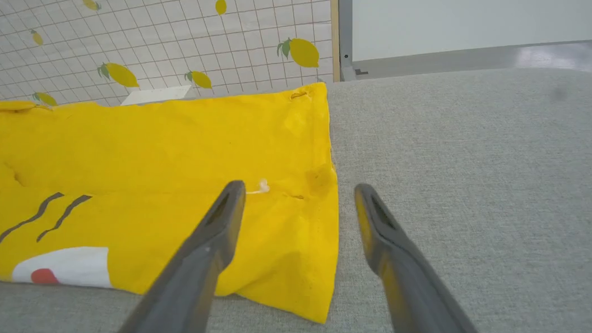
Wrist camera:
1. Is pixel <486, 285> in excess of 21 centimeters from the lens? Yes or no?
no
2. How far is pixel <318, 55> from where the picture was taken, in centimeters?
around 80.9 centimeters
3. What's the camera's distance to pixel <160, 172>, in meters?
around 0.247 meters
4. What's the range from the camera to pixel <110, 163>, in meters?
around 0.269 meters
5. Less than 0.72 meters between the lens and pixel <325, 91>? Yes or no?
yes
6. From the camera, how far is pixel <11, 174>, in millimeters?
around 267 millimeters
